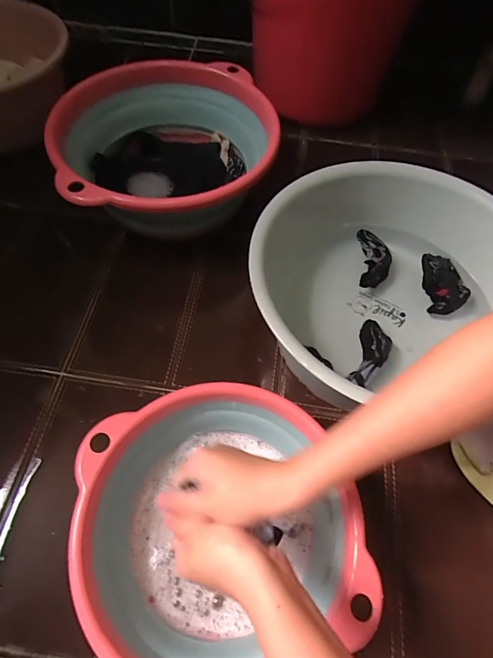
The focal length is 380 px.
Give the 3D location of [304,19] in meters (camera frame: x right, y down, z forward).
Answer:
(0.102, -0.544, 0.673)

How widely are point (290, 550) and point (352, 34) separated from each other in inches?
34.34

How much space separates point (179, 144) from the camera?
28.55 inches

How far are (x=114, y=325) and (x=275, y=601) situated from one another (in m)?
0.64

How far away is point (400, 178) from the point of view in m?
0.57

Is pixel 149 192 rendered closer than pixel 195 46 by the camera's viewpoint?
Yes

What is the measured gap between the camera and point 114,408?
514mm

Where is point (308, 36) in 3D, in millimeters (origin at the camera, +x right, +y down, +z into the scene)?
(118, -551, 722)

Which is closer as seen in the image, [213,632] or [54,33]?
[213,632]

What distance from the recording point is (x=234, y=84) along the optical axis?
67.7cm

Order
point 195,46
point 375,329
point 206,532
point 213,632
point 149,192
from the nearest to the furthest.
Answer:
point 206,532
point 213,632
point 375,329
point 149,192
point 195,46

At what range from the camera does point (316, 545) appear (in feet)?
1.36

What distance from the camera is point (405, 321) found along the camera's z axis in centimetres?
57.7

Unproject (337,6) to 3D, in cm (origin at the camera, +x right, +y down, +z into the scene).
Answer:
(15.4, -54.5, 64.8)

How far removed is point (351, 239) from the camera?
2.131 feet

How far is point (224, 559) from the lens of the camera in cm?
27.1

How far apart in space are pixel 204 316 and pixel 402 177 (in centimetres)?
45.2

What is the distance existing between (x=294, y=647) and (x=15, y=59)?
1.11 m

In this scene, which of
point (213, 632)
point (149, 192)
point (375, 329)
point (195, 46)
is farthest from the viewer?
point (195, 46)

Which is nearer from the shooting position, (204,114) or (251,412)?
(251,412)

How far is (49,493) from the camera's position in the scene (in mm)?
465

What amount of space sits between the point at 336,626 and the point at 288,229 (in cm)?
50.3

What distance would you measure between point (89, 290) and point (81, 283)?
20 millimetres
